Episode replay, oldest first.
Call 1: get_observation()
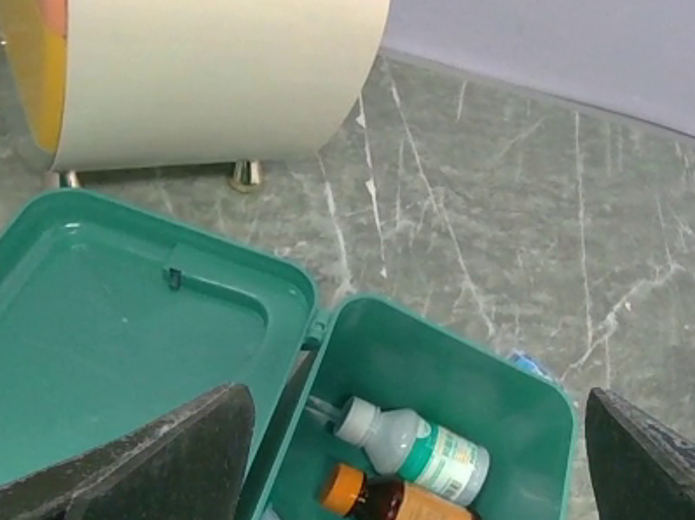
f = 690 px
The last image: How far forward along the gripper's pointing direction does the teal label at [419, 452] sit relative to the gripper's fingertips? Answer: 133 mm
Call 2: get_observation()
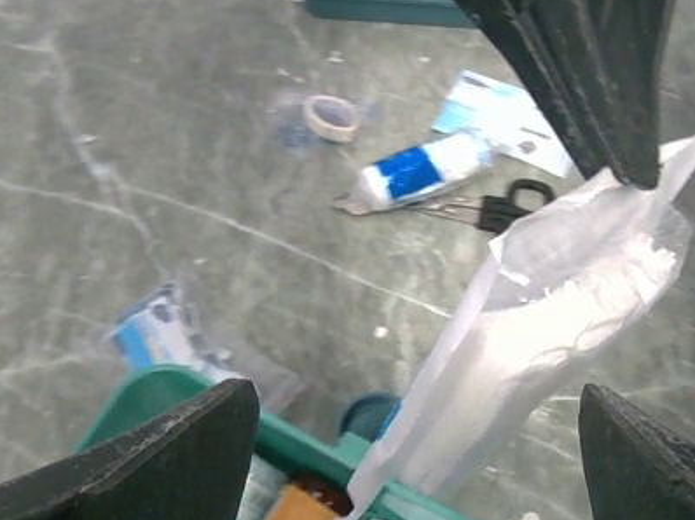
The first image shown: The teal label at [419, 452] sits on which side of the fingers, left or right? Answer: Left
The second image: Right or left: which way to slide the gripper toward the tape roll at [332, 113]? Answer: Left
